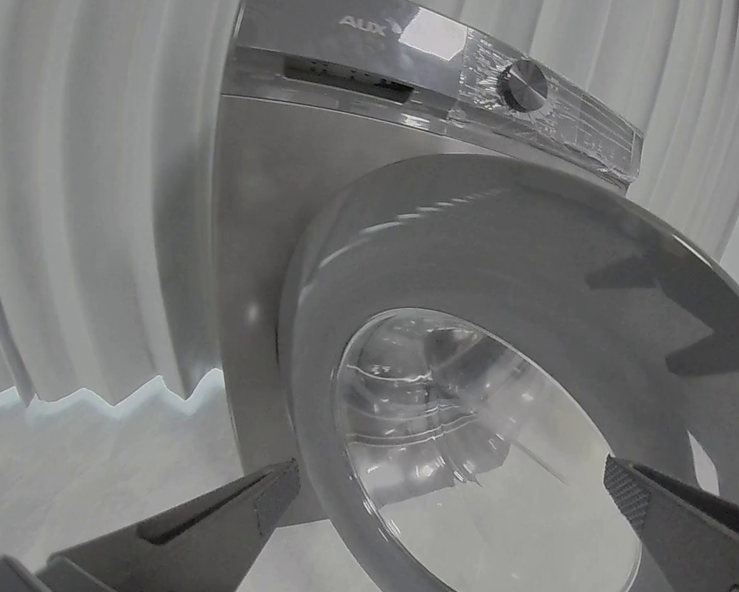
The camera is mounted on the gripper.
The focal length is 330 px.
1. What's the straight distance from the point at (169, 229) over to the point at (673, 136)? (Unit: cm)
Approximately 170.4 centimeters.
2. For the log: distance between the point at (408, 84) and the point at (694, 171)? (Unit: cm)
Approximately 167.3 centimeters.
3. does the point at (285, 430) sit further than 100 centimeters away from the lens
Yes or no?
No.
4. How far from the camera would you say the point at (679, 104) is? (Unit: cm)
Approximately 78.6 centimeters.
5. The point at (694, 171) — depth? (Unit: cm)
Approximately 97.6 centimeters.
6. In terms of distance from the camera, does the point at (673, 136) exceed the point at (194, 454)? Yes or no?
Yes.
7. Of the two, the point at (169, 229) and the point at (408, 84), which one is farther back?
The point at (169, 229).
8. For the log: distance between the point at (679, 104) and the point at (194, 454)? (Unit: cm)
Approximately 197.4 centimeters.
